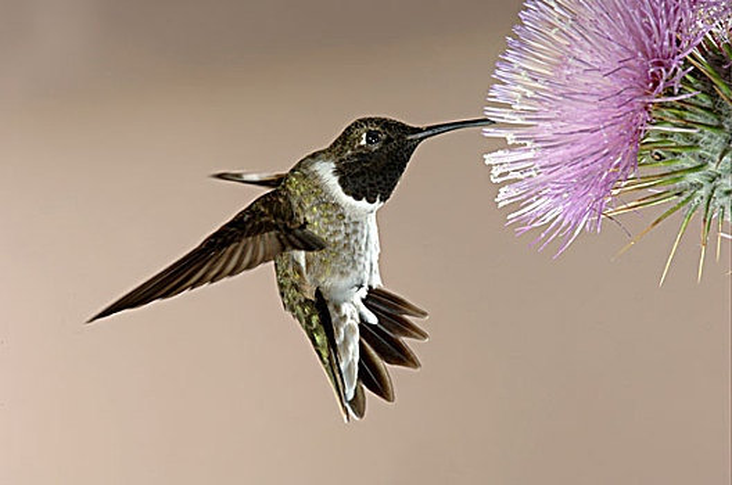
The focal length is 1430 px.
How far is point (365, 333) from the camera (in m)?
0.328
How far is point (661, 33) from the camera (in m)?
0.212
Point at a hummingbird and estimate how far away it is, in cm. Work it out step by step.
Position in the image: (322, 254)
Opposite edges: (344, 417), (363, 118)
Apparent span = √((363 − 344)² + (417 − 118)²) = 300 px
Real span ≈ 6.5 cm
Depth = focal length × real span ÷ apparent span = 1430 × 6.5 ÷ 300 = 31.0 cm
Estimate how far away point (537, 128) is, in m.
0.222
